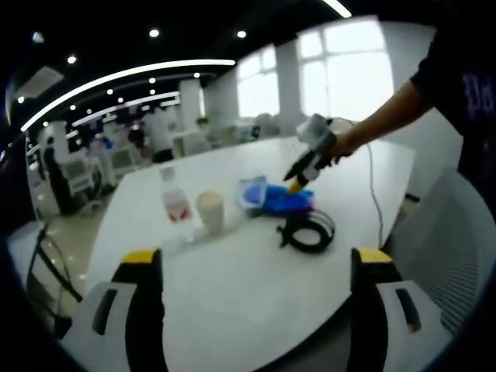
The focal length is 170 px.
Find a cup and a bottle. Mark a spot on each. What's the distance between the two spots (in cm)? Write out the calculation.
Cup: pixel (209, 201), depth ≈ 35.2 cm
Bottle: pixel (174, 201), depth ≈ 29.5 cm
Offset in the image plane ≈ 5.8 cm
Depth offset = 35.2 - 29.5 = 5.7 cm
Distance = √(offset in the image plane² + depth offset²) = √(5.8² + 5.7²) = 8.1 cm
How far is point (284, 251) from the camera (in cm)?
30.4
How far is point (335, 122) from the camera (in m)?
0.34
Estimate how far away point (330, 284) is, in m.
0.22
